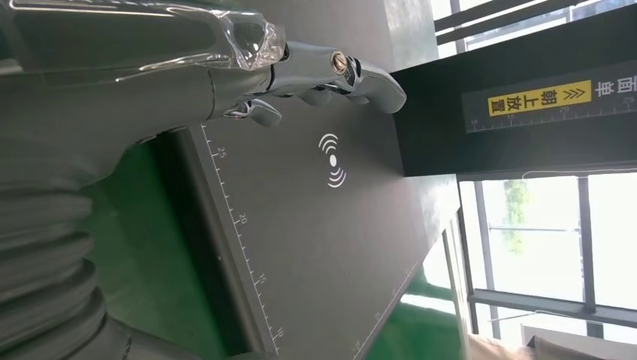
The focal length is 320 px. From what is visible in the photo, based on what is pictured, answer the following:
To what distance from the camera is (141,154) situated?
0.210m

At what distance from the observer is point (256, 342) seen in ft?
0.787

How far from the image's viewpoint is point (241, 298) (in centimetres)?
23.3

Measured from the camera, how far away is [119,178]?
19.7 centimetres

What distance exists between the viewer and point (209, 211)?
218 millimetres
